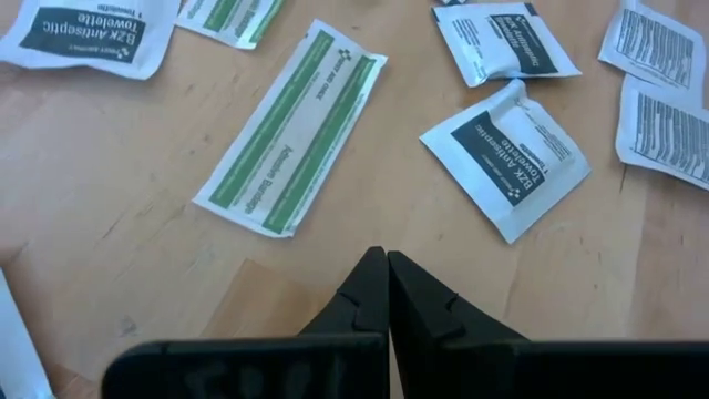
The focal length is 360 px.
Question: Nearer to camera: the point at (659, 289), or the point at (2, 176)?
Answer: The point at (2, 176).

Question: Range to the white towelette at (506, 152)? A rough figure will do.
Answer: 14 centimetres.

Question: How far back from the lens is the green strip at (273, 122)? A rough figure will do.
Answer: 13 centimetres.

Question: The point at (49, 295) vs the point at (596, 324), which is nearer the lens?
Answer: The point at (49, 295).

